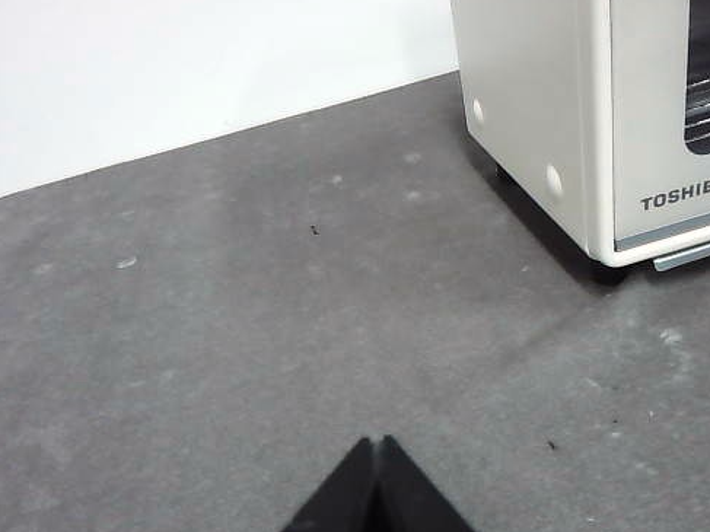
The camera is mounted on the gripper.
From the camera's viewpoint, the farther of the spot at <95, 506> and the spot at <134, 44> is the spot at <134, 44>.
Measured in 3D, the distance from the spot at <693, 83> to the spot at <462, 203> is 20 centimetres.
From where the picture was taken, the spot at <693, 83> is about 27 centimetres away.
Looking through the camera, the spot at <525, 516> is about 24 centimetres away.
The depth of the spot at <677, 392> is 27 centimetres.
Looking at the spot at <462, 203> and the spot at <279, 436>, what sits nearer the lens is the spot at <279, 436>.
